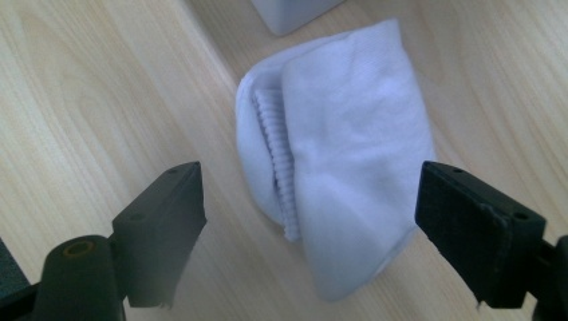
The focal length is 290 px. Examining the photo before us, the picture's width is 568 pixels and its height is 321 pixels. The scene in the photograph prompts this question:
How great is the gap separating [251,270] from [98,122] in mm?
111

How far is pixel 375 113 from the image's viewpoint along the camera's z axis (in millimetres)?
109

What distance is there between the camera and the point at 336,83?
0.343ft

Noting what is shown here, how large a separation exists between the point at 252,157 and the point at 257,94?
0.026m

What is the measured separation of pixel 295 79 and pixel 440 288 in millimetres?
139

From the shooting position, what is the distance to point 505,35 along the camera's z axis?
0.523 ft

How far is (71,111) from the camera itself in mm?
149

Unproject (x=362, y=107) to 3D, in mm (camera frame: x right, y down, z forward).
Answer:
(29, -19, 107)

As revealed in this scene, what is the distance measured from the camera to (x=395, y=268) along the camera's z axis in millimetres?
157

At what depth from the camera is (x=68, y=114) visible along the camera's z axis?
5.88 inches

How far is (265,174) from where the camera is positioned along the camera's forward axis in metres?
0.121

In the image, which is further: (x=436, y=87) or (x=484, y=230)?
(x=436, y=87)

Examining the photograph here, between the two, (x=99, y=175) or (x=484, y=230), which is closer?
(x=484, y=230)

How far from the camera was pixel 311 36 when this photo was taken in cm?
15.4

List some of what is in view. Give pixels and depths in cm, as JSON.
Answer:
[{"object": "folded white sock", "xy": [342, 153], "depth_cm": 10.8}]

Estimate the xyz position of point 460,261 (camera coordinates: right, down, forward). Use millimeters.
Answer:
(47, 27, 76)

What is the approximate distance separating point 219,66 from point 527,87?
0.554 feet

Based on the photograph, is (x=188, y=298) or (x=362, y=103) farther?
(x=188, y=298)
